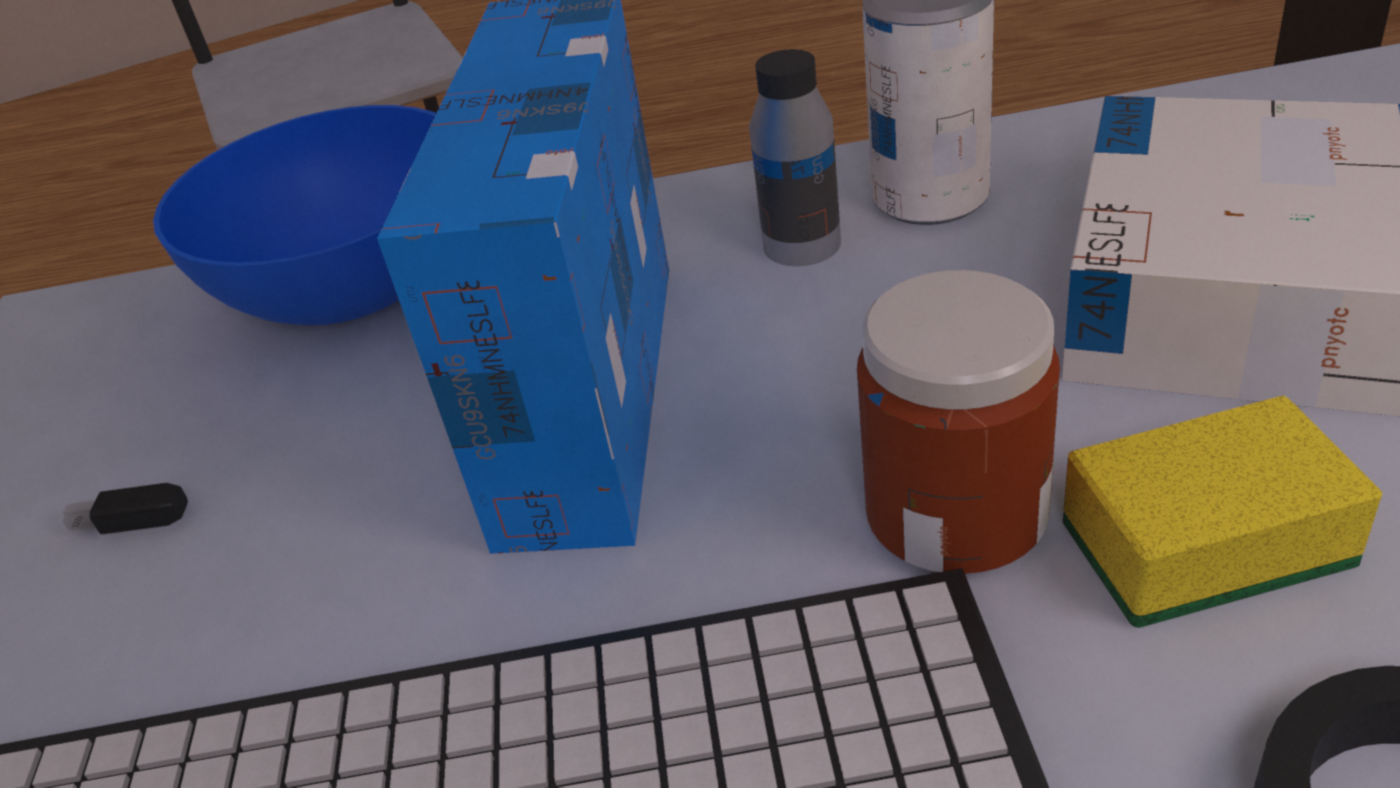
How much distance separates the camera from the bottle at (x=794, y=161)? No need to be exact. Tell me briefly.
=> Maybe 0.61 m.
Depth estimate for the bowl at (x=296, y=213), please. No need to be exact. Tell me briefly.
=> Estimated at 0.73 m.
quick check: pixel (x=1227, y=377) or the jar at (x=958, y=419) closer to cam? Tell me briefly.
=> The jar at (x=958, y=419) is nearer the lens.
